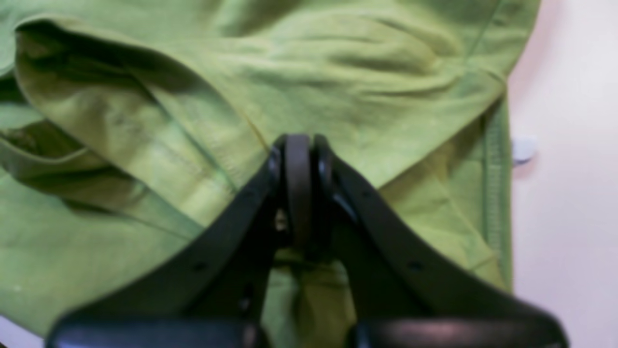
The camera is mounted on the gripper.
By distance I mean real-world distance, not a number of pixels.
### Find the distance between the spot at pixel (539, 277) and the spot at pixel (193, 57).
My estimate is 7 in.

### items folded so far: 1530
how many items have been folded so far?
1530 items have been folded so far.

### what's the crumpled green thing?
a piece of fabric

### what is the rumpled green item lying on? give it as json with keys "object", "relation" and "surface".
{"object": "green cloth", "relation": "on", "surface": "white surface"}

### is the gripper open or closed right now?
closed, or very nearly

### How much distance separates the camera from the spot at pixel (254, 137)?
Roughly 4 in from the viewpoint.

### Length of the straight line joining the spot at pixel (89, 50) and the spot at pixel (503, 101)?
About 7 in apart.

